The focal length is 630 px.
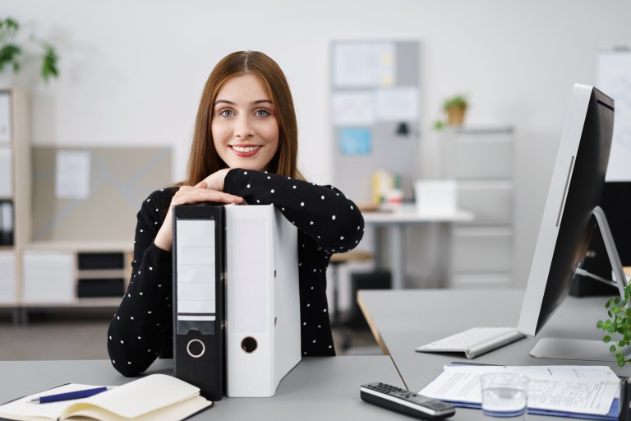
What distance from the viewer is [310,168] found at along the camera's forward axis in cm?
482

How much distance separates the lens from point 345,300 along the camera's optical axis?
493 cm

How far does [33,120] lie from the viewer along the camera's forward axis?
4.76 m

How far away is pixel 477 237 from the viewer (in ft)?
14.4

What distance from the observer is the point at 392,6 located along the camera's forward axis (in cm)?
477

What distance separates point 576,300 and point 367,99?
3240 mm

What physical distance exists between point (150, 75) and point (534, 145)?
9.80 ft

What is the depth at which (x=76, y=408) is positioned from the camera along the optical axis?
827 mm

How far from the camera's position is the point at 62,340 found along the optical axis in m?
4.05

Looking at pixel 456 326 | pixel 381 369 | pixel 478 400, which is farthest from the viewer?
pixel 456 326

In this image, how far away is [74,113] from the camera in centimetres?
477

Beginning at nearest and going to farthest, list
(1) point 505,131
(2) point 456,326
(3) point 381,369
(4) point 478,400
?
(4) point 478,400 < (3) point 381,369 < (2) point 456,326 < (1) point 505,131

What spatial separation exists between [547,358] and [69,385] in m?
0.84

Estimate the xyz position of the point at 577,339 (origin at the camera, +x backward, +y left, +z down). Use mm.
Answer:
(-1313, -549, 270)

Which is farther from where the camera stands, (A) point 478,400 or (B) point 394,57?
(B) point 394,57

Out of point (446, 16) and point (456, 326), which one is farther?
point (446, 16)

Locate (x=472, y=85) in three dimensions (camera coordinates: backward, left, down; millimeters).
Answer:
(-4797, -1205, -959)

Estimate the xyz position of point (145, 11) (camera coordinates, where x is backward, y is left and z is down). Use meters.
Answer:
(-4.77, 1.29, -1.52)

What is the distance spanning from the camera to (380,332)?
1.39 metres

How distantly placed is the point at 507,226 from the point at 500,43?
1446 millimetres

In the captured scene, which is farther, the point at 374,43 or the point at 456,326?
the point at 374,43

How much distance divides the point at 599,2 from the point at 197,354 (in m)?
4.85

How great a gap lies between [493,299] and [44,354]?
9.32 ft
